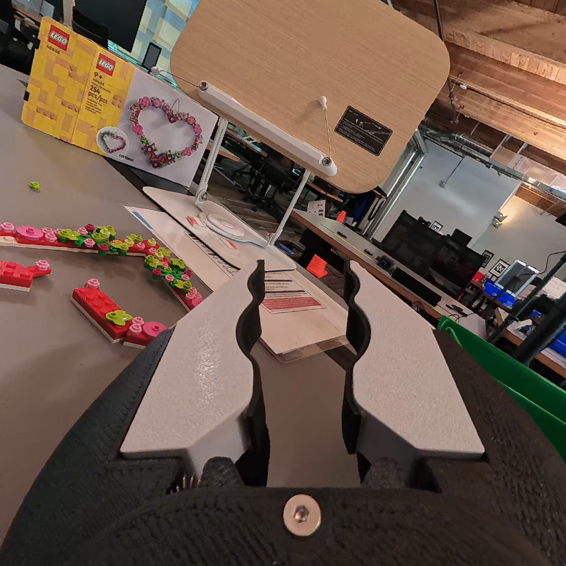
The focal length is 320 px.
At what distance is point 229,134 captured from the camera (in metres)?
4.659

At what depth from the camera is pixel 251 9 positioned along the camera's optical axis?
451 mm

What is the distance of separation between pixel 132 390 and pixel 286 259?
18.80 inches

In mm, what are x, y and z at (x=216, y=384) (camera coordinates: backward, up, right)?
(-78, -24, -16)

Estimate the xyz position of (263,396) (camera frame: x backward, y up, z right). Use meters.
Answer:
(-0.237, -0.084, -0.014)

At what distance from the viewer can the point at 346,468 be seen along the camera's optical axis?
0.216 m

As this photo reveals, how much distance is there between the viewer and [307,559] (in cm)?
4.4

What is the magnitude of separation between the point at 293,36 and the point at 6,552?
54.6cm

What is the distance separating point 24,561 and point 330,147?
1.521ft

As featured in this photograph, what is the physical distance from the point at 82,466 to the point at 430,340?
0.277 ft

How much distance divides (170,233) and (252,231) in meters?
0.187

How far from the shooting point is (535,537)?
47 mm

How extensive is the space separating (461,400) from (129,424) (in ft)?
0.239

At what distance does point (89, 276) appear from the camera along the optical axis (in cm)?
26.6

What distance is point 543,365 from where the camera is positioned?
4.275 ft

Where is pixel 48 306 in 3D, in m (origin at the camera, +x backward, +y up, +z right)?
(-0.219, -0.016, -0.150)

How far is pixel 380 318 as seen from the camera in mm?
96

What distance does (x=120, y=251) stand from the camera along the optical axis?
0.970ft
